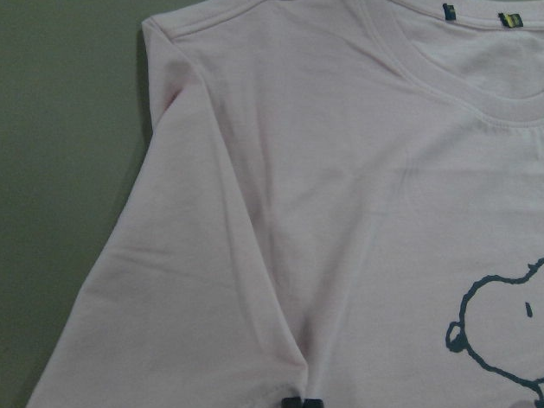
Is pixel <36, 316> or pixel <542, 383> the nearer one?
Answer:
Pixel <36, 316> is closest.
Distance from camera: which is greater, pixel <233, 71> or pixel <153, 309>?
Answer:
Pixel <233, 71> is the more distant one.
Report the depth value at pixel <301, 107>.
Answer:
About 0.226 m.
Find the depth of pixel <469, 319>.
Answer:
Roughly 0.227 m from the viewpoint.
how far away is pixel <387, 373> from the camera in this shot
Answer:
It's roughly 0.207 m from the lens.
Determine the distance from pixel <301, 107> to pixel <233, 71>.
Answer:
Just about 0.042 m.
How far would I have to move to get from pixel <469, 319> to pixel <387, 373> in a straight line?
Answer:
It comes to 0.060 m.
